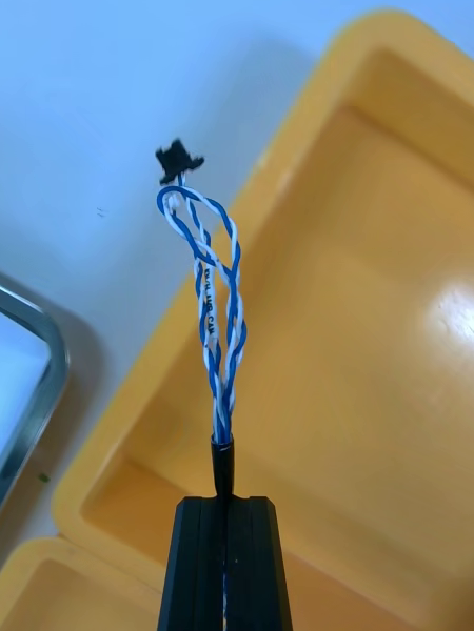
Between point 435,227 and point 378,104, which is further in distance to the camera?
point 435,227

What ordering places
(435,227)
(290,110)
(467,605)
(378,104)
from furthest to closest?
1. (467,605)
2. (435,227)
3. (378,104)
4. (290,110)

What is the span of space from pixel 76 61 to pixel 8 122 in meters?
0.06

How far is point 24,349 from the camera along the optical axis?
272 mm

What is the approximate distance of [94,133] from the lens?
0.25 meters

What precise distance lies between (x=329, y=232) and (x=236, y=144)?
7.8 cm

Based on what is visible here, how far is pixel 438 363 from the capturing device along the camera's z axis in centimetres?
27.0

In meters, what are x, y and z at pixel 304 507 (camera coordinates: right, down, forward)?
(0.047, 0.133, 0.289)

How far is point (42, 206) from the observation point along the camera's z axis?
0.26 metres

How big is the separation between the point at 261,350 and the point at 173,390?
6.5cm

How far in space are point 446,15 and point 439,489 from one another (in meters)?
0.30

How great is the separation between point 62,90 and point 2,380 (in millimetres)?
190

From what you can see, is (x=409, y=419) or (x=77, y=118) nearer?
(x=77, y=118)

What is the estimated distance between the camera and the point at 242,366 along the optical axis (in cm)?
27.3

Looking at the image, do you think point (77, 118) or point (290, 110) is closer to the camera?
point (290, 110)

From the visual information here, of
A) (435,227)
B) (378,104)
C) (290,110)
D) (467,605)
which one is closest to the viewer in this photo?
(290,110)

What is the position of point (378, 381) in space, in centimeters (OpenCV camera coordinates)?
(9.2, 4.3, 27.3)

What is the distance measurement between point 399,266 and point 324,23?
149 mm

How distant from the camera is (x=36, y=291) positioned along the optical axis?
0.27 metres

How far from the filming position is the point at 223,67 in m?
0.24

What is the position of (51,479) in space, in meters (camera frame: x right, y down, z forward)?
(-0.132, 0.117, 0.293)

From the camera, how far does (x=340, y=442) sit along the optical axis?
0.28 meters

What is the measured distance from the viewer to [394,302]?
26.3cm
